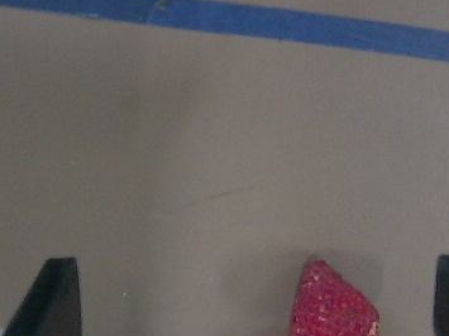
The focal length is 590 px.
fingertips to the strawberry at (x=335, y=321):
6 centimetres
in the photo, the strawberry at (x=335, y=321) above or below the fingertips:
below
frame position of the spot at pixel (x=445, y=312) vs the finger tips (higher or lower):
lower
